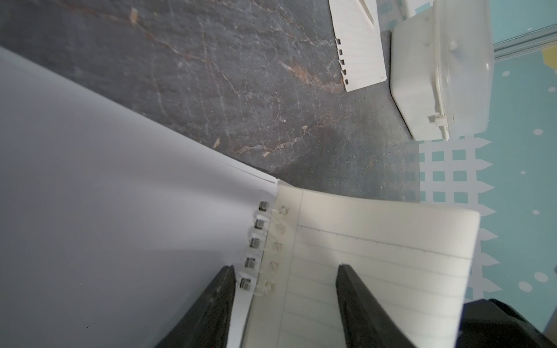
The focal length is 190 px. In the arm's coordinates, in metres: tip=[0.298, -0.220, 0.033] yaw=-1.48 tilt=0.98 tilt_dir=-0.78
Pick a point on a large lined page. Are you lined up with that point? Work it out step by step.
Large lined page: pixel (405, 244)
Spot straight below the gripper: (257, 269)
Gap right in the picture ≈ 0.032 m
Gap up in the picture ≈ 0.017 m
Picture right, in the arm's axes = (cos(yaw), sin(yaw)) = (cos(-1.48), sin(-1.48)) = (0.091, -0.996)
Picture up, in the arm's axes = (-sin(yaw), cos(yaw)) = (0.996, 0.091)
Move = gap right × picture right + gap up × picture up = 0.032 × (0.091, -0.996) + 0.017 × (0.996, 0.091) = (0.020, -0.030) m
New position = tip + move = (0.298, -0.220) + (0.020, -0.030) = (0.318, -0.250) m
Distance to move = √(0.020² + (-0.030)²) = 0.036 m
Lined up (within 0.02 m)? 0.036 ≥ 0.02, so no
